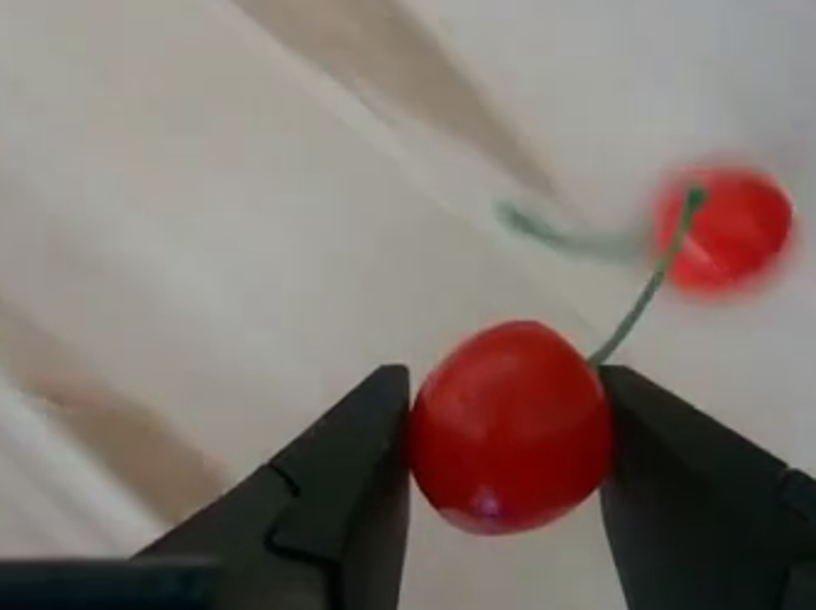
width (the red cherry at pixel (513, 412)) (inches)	1.0
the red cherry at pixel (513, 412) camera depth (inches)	3.6
